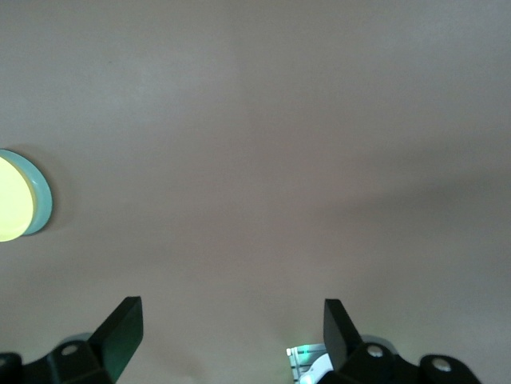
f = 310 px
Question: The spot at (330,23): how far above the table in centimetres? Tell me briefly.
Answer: Its height is 0.0 centimetres.

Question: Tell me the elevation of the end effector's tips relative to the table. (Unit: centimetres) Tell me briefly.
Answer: The tips are 42.6 centimetres up.

